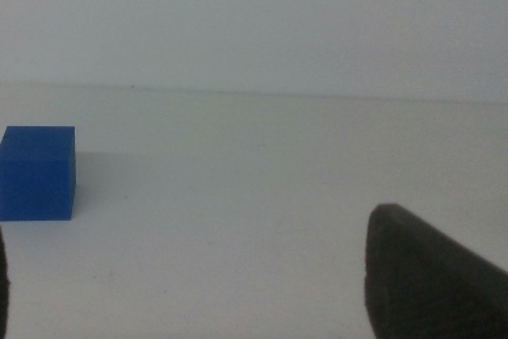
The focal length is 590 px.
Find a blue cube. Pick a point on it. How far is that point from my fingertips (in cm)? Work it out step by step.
Where the fingertips would meet: pixel (196, 248), depth ≈ 11.9 cm
Blue cube: pixel (36, 154), depth ≈ 42.1 cm
Forward = object depth - fingertip depth = 42.1 - 11.9 = 30.2 cm
Right of the fingertips ≈ -10.5 cm
Down from the fingertips ≈ 0.6 cm
Total distance = √(forward² + right² + down²) = √(30.2² + (-10.5)² + 0.6²) = 32.0 cm
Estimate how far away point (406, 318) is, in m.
0.100
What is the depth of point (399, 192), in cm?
48.9
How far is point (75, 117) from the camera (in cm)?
60.8
